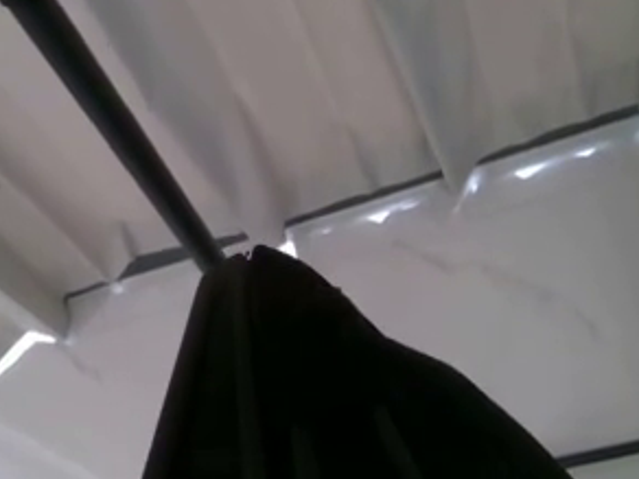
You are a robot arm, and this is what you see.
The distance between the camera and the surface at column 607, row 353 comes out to 1.25 metres.
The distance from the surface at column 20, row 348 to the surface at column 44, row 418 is 0.20 metres.
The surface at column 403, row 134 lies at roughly 1.45 metres from the camera.
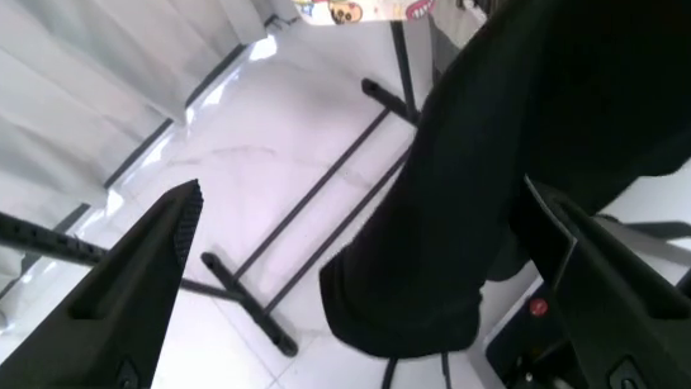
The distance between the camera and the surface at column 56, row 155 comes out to 1.24 metres.
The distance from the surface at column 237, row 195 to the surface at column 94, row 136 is 0.53 metres.
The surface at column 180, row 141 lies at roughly 1.42 metres from the camera.
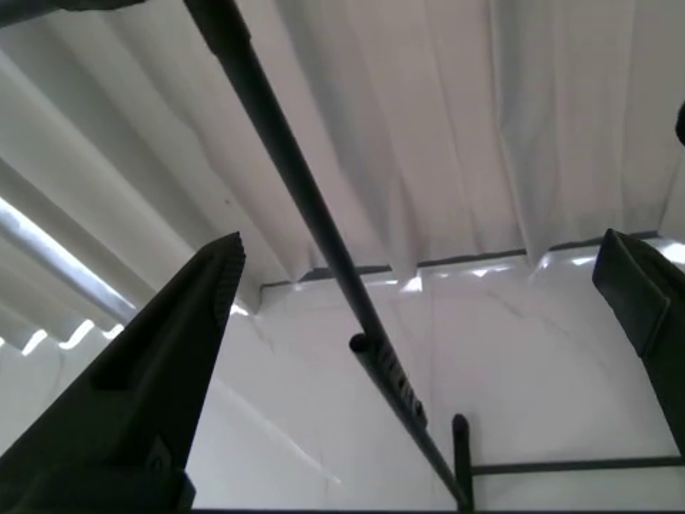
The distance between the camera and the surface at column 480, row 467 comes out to 1.05 metres.
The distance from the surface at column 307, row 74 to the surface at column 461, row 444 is 0.91 metres.
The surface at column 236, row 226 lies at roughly 1.42 metres from the camera.
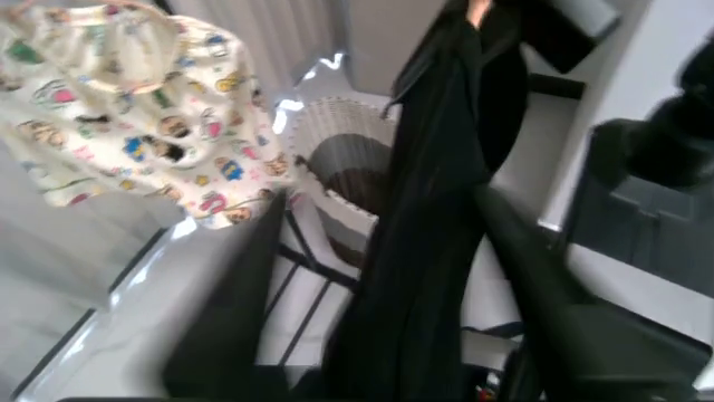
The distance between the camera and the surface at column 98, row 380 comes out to 1.20 metres.
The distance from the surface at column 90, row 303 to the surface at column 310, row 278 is 0.78 metres.
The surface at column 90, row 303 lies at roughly 1.27 metres from the camera.
